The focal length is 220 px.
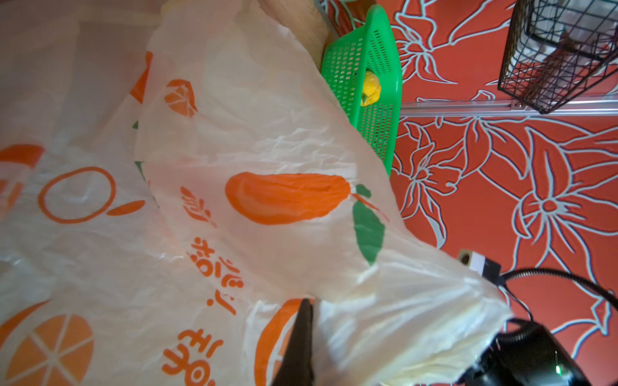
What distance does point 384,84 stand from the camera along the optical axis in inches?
20.10

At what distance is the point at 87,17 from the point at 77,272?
16.8cm

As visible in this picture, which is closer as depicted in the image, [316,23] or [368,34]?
[368,34]

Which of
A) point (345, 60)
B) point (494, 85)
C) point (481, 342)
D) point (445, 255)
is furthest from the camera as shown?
point (494, 85)

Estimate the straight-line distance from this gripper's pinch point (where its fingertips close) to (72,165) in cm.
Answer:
18.5

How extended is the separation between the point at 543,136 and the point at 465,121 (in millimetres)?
177

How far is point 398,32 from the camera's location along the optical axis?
1.408 ft

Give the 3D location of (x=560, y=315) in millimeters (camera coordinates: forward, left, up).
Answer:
(514, -590, -289)

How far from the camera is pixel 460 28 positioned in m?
0.393

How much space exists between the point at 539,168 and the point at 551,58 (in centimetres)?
46.9

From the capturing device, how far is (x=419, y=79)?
22.56 inches

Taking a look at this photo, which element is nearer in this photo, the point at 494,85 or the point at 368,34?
the point at 368,34

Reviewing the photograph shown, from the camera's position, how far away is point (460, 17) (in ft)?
1.226

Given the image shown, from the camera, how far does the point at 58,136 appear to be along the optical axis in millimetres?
141

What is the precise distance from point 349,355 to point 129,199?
201 millimetres

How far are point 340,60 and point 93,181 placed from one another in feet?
1.099

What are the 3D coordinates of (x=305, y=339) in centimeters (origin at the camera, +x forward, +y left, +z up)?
(7.0, 0.2, -4.7)

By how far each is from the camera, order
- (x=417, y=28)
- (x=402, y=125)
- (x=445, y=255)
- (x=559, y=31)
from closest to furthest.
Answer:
(x=445, y=255)
(x=559, y=31)
(x=417, y=28)
(x=402, y=125)

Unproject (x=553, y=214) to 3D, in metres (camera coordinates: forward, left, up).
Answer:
(0.538, -0.600, -0.065)

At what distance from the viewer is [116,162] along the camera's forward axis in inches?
6.69

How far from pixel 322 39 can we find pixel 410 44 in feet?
0.682

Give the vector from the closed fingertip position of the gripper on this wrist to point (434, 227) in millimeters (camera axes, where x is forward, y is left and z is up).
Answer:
(571, -373, -67)

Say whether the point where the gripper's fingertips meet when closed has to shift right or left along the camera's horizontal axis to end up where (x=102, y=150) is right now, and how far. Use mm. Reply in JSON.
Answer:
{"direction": "left", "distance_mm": 156}

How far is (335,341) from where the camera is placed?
8.7 centimetres

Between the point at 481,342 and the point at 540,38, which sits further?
the point at 540,38

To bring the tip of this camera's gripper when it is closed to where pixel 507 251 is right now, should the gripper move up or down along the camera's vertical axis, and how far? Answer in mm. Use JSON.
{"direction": "down", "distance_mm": 111}

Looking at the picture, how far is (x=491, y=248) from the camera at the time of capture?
1.942ft
